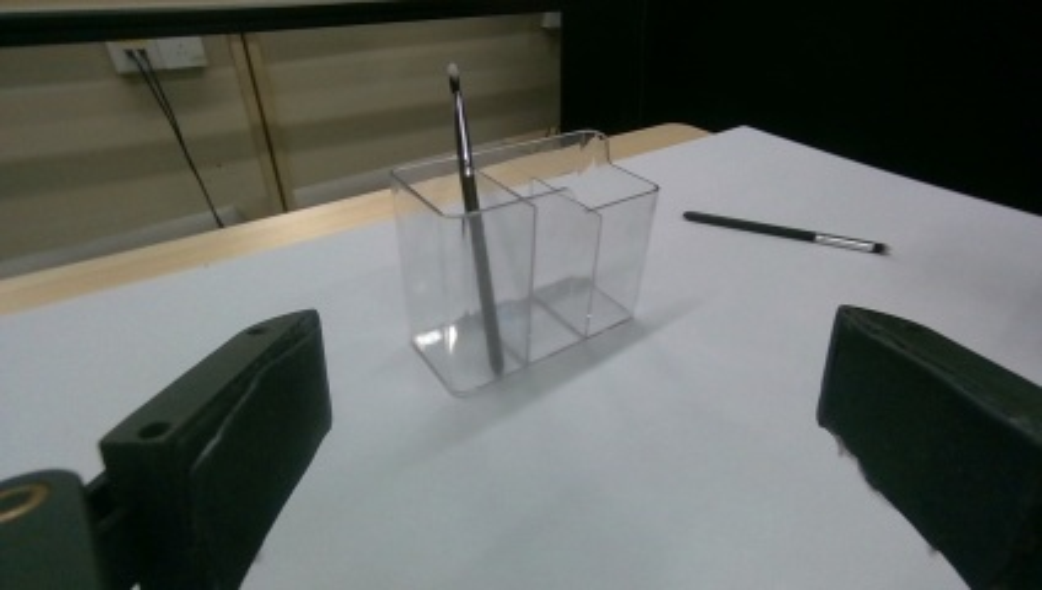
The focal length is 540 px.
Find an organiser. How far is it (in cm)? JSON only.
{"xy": [522, 269], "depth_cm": 24.6}
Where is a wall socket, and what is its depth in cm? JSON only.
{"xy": [175, 52], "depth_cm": 112.7}
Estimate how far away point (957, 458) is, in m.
0.067
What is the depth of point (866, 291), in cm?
36.0
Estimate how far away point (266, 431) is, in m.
0.071
